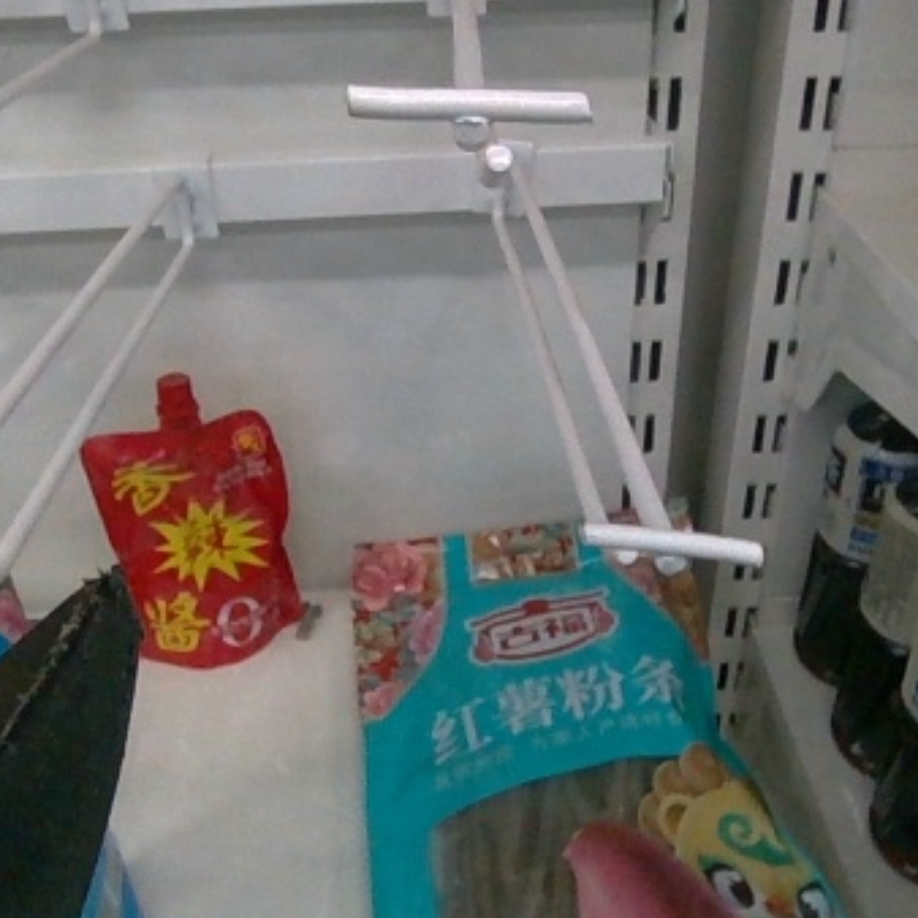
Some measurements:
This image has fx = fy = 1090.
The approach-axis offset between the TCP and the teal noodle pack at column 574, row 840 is 21.9 cm.
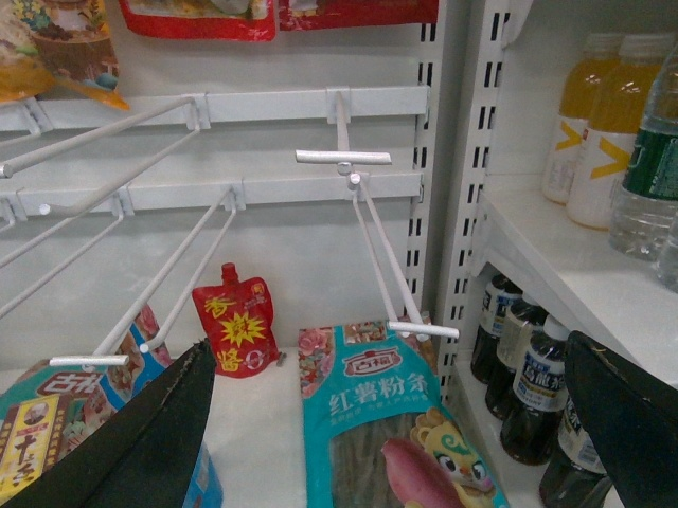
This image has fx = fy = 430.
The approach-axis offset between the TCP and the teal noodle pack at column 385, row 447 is 21.6 cm.
